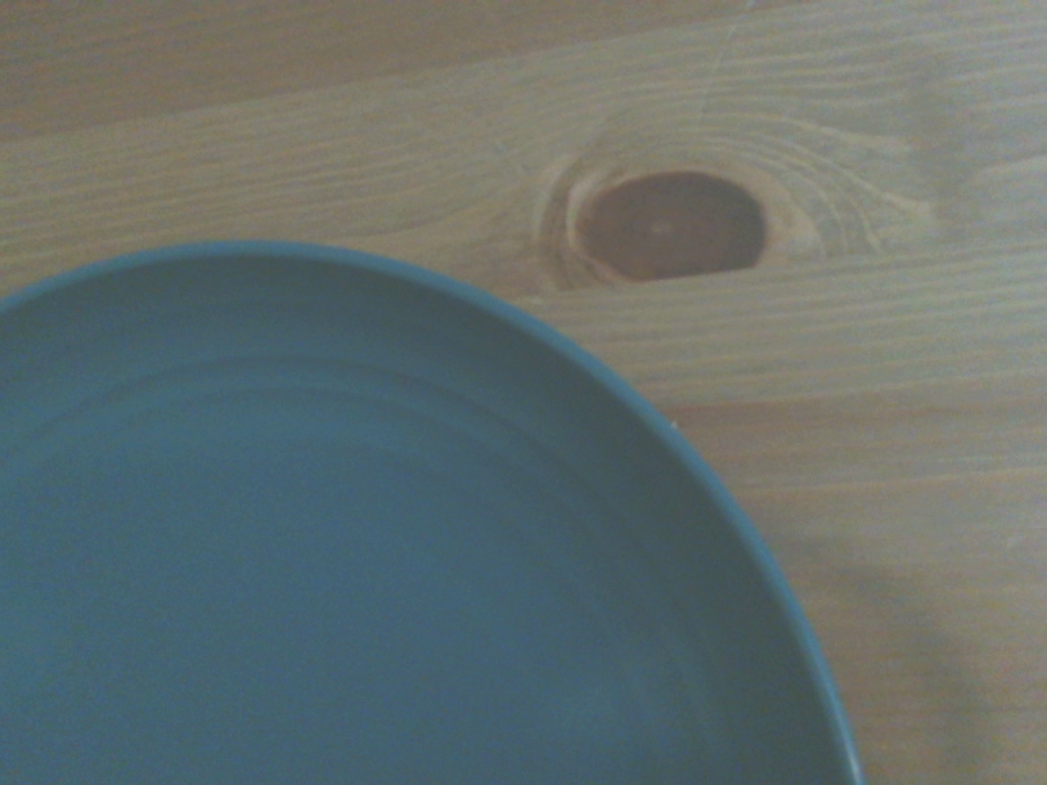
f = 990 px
Input: I'm curious how long the dark knot is. Roughly is fine.
Output: 31mm
Input: 30mm wide hole, the dark knot pass or not
(yes/no)
Output: Yes
Input: What's the z-distance of the plate from the camera? Roughly is fine.
Output: 163mm
Input: How far would I have to move to get from the plate at (x=328, y=573) to the dark knot at (x=668, y=226) in a straight line? Roughly is fine.
Output: 81mm
